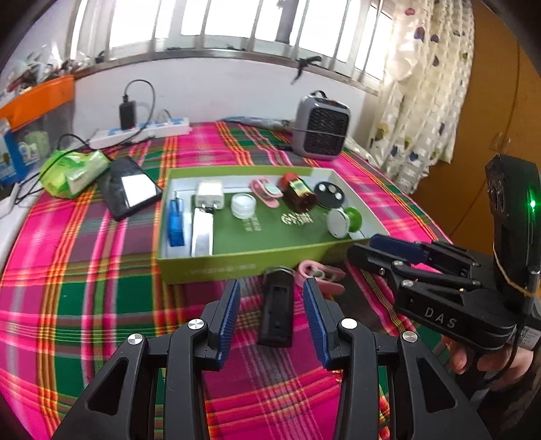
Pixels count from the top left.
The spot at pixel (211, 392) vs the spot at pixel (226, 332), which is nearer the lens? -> That's the spot at pixel (226, 332).
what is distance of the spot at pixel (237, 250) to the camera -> It's roughly 8.0 in from the lens.
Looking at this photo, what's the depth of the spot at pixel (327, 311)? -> About 3.4 in.
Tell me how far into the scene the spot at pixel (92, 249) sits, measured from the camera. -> Somewhere near 6.5 in.
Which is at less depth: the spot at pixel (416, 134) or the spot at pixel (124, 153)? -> The spot at pixel (124, 153) is nearer the lens.
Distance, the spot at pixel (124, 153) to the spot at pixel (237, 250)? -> Around 13.3 in, point to point.
